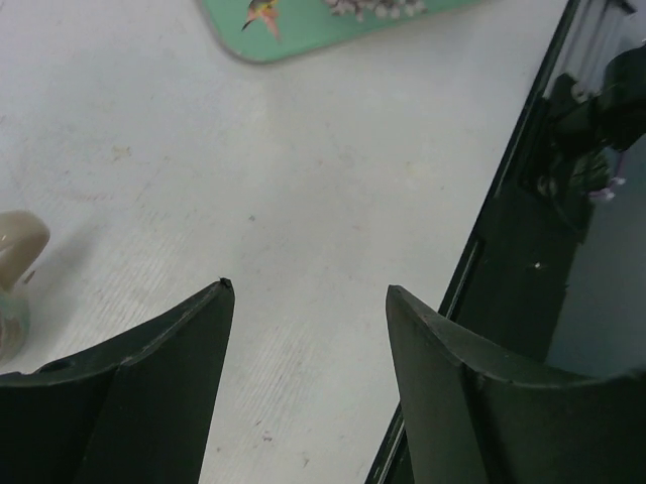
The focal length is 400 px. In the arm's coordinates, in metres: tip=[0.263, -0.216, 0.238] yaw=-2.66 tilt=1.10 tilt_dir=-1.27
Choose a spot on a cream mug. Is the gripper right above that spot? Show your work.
Cream mug: at (23, 231)
Where the gripper would land: (233, 306)
Error right in the image ≈ -0.133 m
Error up in the image ≈ 0.037 m
Image right, in the arm's axes = (cos(yaw), sin(yaw)) = (cos(-2.66), sin(-2.66)) = (-0.886, -0.463)
Image up, in the arm's axes = (-sin(yaw), cos(yaw)) = (0.463, -0.886)
Move = error right × image right + error up × image up = -0.133 × (-0.886, -0.463) + 0.037 × (0.463, -0.886) = (0.135, 0.029) m
Goal = tip + move = (0.263, -0.216) + (0.135, 0.029) = (0.398, -0.187) m
Length of the move = √(0.135² + 0.029²) = 0.138 m
Lined up (within 0.02 m)? 0.138 ≥ 0.02, so no
